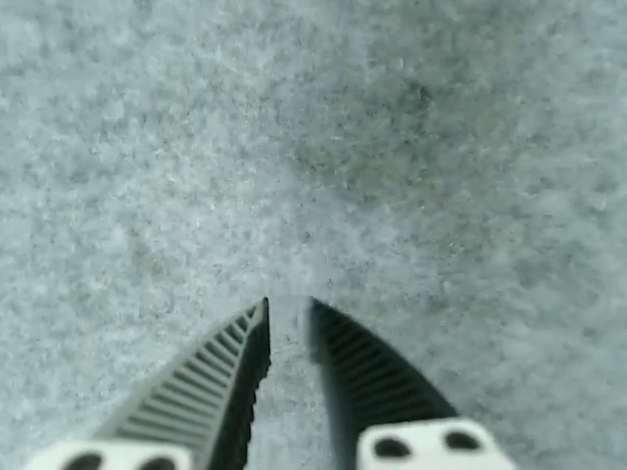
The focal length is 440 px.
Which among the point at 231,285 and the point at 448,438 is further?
the point at 231,285

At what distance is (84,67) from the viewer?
0.501ft

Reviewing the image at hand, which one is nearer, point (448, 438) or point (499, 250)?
point (448, 438)

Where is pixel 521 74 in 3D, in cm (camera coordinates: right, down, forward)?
(7.3, -5.1, 14.8)

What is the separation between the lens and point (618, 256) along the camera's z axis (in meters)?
0.166

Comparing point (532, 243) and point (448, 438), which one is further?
point (532, 243)

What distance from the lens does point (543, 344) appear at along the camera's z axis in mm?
177

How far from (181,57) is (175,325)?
9.9 cm

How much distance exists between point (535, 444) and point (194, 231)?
0.563ft

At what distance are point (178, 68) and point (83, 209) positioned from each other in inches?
2.43

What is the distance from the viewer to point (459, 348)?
0.588 ft

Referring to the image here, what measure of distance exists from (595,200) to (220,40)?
0.143 metres

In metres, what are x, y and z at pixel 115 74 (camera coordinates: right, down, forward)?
(-0.064, -0.053, 0.153)

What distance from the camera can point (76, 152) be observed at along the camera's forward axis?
15.9 cm

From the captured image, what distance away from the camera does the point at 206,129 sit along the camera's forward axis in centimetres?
15.7

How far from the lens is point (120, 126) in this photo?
157mm

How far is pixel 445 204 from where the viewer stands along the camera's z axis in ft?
0.522

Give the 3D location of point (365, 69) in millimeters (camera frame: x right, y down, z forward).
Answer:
(21, -54, 151)

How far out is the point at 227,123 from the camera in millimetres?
157

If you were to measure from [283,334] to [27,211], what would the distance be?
0.106 m

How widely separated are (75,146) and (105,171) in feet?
0.043
